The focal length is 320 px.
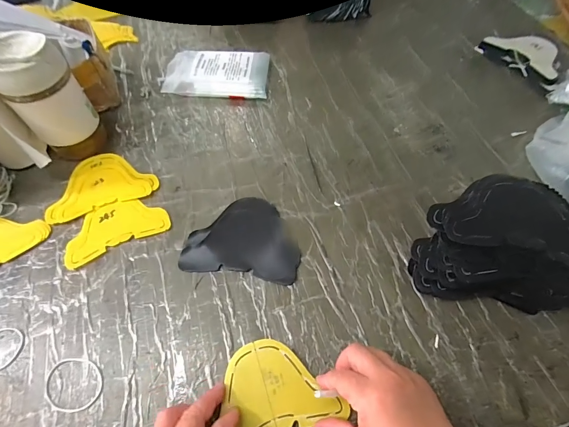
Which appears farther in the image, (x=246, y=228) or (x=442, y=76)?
(x=442, y=76)

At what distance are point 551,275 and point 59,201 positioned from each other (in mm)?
584

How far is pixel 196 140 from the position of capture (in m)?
0.494

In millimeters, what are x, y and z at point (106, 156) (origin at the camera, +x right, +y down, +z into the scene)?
(-263, -85, 472)

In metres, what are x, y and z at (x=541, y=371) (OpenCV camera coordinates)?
(0.261, 0.160, 0.325)

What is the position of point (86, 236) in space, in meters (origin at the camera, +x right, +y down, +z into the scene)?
(-0.254, 0.030, 0.410)

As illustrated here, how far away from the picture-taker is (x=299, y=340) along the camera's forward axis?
346 mm

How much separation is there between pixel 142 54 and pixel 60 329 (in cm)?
49.3

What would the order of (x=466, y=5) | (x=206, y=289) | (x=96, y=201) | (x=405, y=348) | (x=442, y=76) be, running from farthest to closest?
1. (x=466, y=5)
2. (x=442, y=76)
3. (x=96, y=201)
4. (x=206, y=289)
5. (x=405, y=348)

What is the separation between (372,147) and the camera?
48.3cm

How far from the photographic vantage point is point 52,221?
418mm

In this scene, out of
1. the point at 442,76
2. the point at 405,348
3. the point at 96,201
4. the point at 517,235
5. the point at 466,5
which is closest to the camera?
the point at 517,235

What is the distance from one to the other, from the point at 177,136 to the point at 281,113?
168 millimetres

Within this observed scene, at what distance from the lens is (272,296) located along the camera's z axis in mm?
373

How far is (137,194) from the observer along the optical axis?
440mm

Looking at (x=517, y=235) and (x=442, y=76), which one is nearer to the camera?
(x=517, y=235)

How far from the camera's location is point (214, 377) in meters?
0.327

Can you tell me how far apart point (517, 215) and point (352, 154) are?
22.5cm

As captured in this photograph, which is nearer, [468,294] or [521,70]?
[468,294]

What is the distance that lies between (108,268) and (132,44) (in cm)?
45.5

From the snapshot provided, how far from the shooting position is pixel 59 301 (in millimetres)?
370

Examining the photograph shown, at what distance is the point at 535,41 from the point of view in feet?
1.818

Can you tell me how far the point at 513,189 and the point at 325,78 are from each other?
13.88 inches
